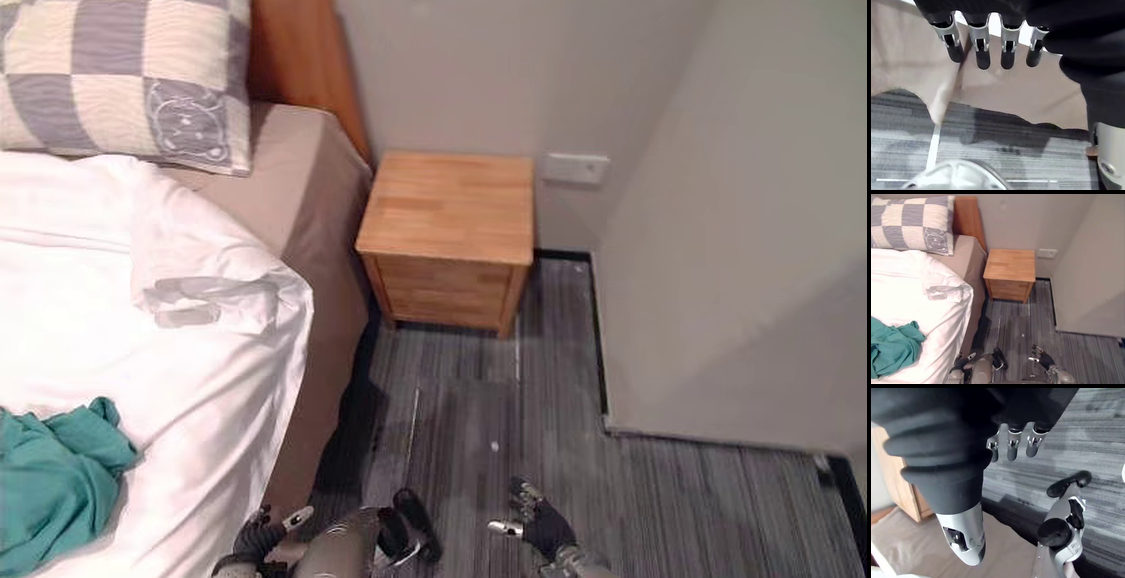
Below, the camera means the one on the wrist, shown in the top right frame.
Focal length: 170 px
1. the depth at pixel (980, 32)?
14.0 cm
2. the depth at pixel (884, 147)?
65.9 cm
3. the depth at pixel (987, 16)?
12.1 cm
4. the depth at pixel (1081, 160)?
83.9 cm
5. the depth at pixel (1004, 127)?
79.4 cm
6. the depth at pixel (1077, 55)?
5.8 cm
